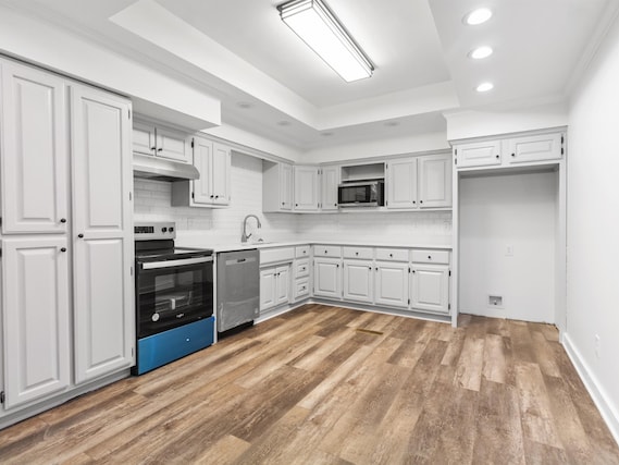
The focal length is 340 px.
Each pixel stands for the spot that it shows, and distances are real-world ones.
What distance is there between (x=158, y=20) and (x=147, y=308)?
7.23ft

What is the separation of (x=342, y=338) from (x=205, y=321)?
1.43 meters

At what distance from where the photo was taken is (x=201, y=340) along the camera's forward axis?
10.7 feet

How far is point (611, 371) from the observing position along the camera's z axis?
2.08 metres

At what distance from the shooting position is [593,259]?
2.51 meters

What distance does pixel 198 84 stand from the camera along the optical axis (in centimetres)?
307

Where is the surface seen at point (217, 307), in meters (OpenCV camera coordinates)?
(-0.96, 0.78, 3.50)

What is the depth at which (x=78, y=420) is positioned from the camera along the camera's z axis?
6.83ft

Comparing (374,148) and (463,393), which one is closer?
(463,393)

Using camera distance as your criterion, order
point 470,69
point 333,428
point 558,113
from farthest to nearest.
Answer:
point 558,113 > point 470,69 > point 333,428

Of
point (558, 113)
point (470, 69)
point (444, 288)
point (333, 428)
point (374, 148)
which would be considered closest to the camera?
point (333, 428)

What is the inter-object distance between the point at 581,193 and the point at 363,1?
2345mm

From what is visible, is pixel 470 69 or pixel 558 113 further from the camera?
pixel 558 113

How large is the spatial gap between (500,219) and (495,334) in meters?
1.46

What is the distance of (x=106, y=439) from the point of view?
190 centimetres

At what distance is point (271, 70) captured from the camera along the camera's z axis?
3486 millimetres

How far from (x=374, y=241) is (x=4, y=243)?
427 centimetres

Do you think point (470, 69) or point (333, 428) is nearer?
point (333, 428)

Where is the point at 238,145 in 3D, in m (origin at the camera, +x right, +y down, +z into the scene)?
(-0.90, -1.10, 4.28)

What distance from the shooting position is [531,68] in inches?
112

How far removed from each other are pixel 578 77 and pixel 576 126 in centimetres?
43

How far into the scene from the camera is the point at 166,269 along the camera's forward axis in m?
2.90

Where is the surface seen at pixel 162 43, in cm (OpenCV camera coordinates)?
(-109, -140, 250)
